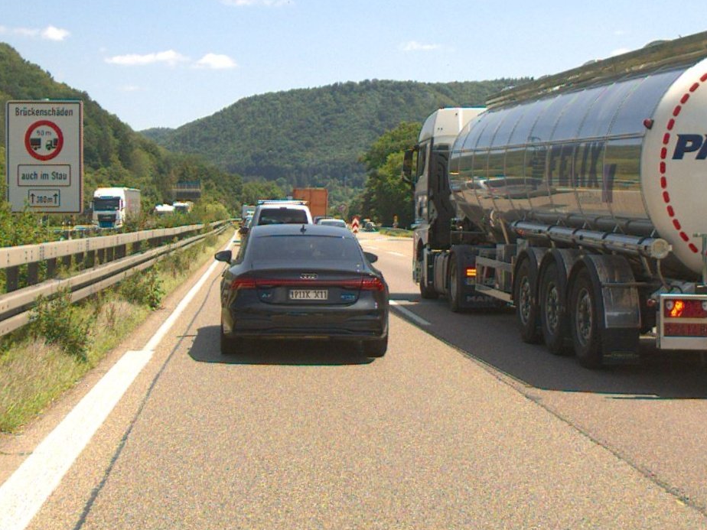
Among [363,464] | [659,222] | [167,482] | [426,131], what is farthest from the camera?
[426,131]

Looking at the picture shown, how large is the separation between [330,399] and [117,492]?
3797mm

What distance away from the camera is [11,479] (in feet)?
23.1

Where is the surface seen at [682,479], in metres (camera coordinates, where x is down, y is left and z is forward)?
(1.22, -1.95, 7.53)

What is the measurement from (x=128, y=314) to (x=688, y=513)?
11.4 metres

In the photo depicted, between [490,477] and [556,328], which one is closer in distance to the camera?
[490,477]

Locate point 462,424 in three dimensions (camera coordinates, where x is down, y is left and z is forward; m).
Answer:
(1.16, -0.83, 9.58)

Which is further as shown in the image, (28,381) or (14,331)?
(14,331)

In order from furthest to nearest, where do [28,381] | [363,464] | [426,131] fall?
[426,131]
[28,381]
[363,464]

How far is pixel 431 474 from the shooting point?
24.6 ft

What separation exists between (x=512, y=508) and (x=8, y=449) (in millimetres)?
3373

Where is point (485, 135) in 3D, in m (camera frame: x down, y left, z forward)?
(-1.95, -2.08, 19.64)

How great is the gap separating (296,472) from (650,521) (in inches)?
82.3

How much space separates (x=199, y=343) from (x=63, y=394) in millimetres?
4610

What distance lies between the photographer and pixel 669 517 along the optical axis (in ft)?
21.6

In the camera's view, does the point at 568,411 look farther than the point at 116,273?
No

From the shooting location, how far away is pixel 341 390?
11.2m

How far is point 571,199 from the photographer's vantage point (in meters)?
14.6

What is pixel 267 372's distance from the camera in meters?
12.2

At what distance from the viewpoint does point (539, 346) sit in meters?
15.4

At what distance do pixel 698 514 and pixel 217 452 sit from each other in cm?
308

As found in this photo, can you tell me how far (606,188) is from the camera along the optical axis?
43.1ft

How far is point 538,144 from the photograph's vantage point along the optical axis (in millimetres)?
16136
